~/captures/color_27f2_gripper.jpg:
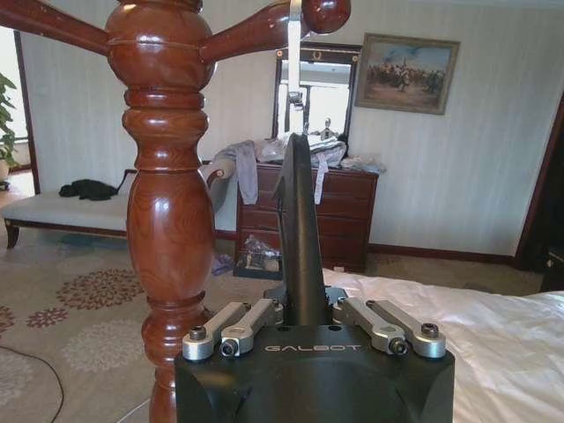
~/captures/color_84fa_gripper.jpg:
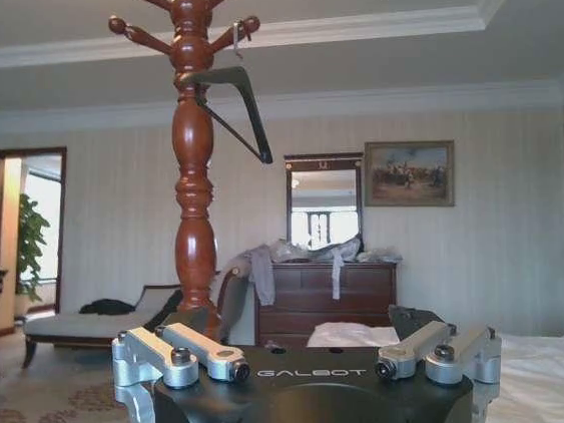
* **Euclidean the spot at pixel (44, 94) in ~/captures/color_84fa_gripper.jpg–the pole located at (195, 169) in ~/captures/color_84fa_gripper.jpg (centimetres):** 391
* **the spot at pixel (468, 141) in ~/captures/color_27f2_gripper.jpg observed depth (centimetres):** 320
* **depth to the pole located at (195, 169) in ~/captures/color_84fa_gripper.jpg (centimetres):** 77
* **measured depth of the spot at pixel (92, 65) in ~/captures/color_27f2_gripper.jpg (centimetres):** 322
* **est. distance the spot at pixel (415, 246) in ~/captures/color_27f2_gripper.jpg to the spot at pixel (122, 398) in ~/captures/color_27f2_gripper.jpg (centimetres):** 288
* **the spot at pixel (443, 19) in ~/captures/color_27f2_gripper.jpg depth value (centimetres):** 293
